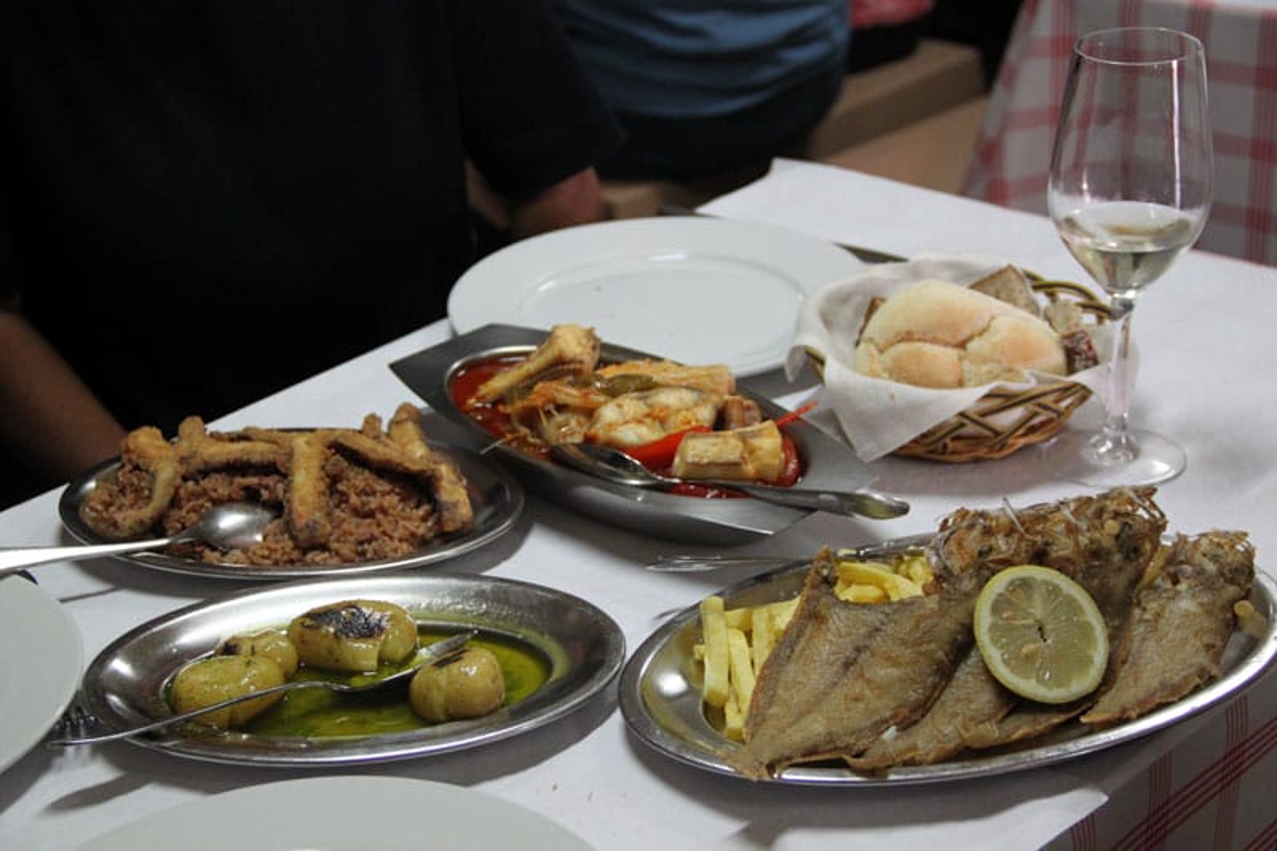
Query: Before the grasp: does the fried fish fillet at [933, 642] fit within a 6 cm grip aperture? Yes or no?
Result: No
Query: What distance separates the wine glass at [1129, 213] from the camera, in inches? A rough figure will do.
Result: Looks like 46 in.
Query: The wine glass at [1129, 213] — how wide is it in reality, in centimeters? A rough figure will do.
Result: Approximately 8 cm.
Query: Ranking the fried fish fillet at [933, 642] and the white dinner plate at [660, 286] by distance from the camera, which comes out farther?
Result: the white dinner plate
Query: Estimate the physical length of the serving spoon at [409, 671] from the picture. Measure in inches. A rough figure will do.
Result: About 8 in.
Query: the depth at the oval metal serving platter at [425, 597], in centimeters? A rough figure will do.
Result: The camera is 107 cm from the oval metal serving platter at [425, 597].
